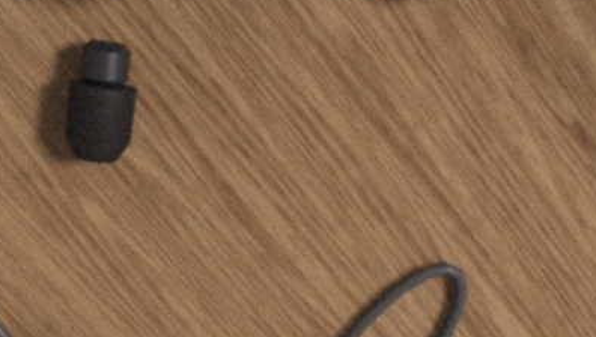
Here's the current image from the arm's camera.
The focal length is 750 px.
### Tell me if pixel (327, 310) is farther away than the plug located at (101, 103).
Yes.

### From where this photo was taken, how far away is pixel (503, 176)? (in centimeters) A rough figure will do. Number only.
29

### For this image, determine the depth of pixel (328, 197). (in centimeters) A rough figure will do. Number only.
28

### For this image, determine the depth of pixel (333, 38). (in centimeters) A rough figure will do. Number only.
27

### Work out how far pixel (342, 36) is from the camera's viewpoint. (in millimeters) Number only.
268

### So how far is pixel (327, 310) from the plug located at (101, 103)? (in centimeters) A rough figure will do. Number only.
12

